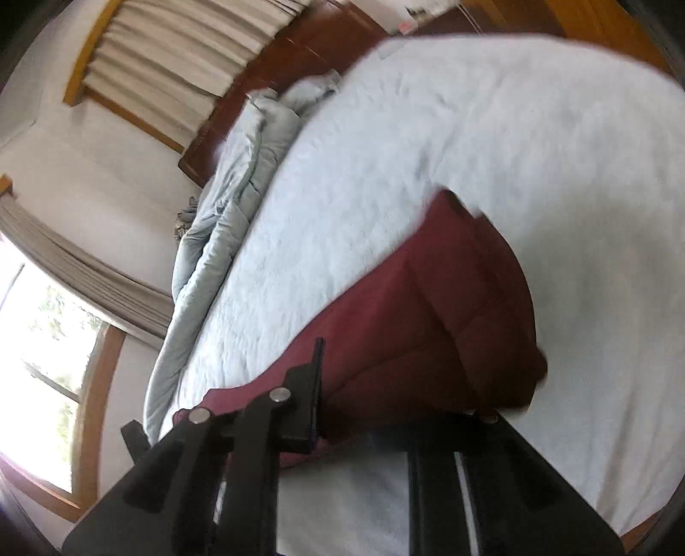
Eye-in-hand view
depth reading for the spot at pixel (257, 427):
6.0 centimetres
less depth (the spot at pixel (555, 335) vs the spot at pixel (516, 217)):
the spot at pixel (555, 335)
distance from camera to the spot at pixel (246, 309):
63.7 centimetres
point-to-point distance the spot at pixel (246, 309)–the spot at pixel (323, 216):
30.8 centimetres
